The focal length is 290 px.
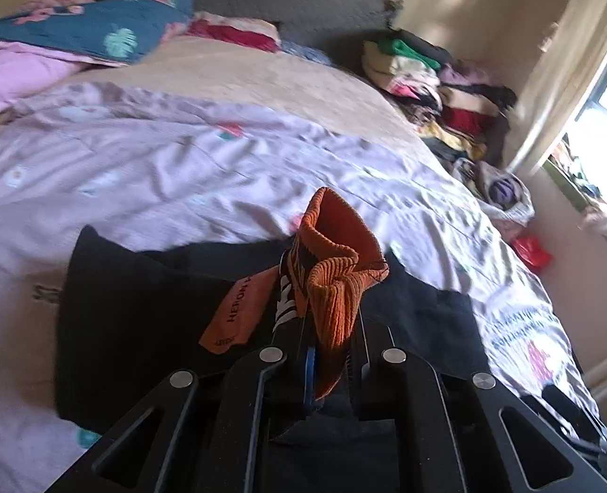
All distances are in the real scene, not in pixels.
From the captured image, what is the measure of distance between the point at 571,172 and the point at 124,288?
2258 mm

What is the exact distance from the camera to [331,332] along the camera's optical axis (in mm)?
93

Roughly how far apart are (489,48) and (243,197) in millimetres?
2648

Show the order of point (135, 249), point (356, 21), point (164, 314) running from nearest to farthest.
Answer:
point (164, 314), point (135, 249), point (356, 21)

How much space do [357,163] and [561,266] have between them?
1.526 metres

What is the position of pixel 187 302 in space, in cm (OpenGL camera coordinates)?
(-9.6, -4.6, -22.4)

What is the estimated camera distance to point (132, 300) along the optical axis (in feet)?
0.695

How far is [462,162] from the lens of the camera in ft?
4.817

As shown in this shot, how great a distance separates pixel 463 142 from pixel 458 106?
0.237m

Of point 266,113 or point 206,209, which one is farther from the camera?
point 266,113

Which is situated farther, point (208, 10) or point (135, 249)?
point (208, 10)

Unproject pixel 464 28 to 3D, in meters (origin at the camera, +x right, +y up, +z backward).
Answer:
(1.308, 1.816, -1.619)

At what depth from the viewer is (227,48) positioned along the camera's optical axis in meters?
1.054

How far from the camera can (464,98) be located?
4.481ft

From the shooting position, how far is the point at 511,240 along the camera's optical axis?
1.339 metres

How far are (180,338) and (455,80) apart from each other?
6.098 feet

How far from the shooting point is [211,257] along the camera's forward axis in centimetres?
27.7

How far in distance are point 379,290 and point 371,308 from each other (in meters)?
0.031

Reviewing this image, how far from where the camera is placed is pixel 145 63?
0.668 meters

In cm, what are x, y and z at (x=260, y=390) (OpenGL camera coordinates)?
(-1.2, -3.7, -6.7)

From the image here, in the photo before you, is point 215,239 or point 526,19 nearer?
point 215,239

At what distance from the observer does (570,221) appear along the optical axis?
113.5 cm

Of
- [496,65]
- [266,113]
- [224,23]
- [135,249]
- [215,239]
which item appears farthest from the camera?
[496,65]
